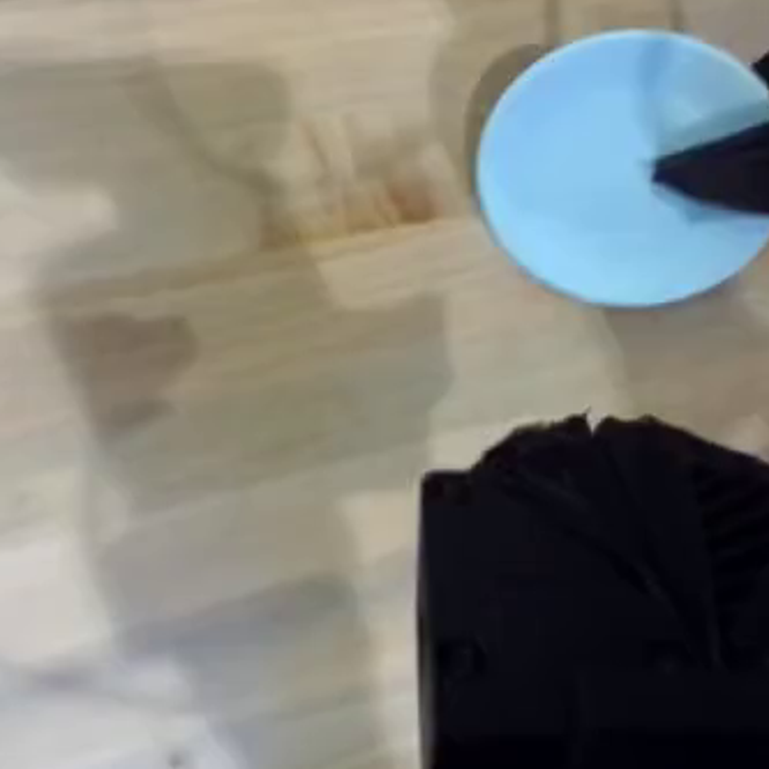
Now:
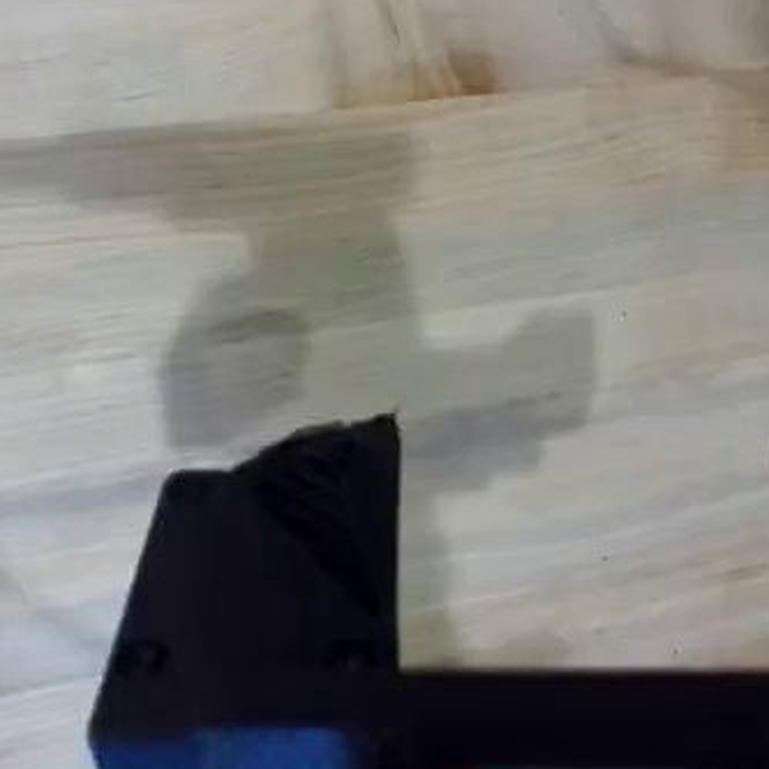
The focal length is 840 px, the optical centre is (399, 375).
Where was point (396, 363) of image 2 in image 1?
[342, 511]
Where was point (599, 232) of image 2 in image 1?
[545, 352]
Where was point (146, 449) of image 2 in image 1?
[70, 638]
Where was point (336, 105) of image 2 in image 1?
[262, 246]
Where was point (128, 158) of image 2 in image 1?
[28, 323]
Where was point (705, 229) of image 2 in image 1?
[648, 339]
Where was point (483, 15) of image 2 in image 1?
[419, 137]
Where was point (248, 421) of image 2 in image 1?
[183, 592]
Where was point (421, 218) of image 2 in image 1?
[362, 357]
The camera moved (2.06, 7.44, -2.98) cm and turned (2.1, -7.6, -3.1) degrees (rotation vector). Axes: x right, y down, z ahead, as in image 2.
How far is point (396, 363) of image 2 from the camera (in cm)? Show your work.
Match in image 1: (342, 511)
Lens distortion: small
Corrected for the turn = (342, 511) rotated by (-2.1, 7.6, 3.1) degrees = (445, 542)
Parallax in y = 542 - 363 = 179 px
Pixels from centre = 542 - 375 = 167 px
Depth = (focal length × move down - pixels from centre × move ahead) / parallax = (840 × 7.44 - 167 × (-2.98)) / 179 = (6249.6 - (-497.66)) / 179 = 6747.26 / 179 = 37.7 cm
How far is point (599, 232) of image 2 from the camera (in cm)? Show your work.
Match in image 1: (545, 352)
Lens distortion: small
Corrected for the turn = (545, 352) rotated by (-2.1, 7.6, 3.1) degrees = (663, 394)
Parallax in y = 394 - 232 = 162 px
Pixels from centre = 394 - 375 = 19 px
Depth = (focal length × move down - pixels from centre × move ahead) / parallax = (840 × 7.44 - 19 × (-2.98)) / 162 = (6249.6 - (-56.62)) / 162 = 6306.22 / 162 = 38.9 cm
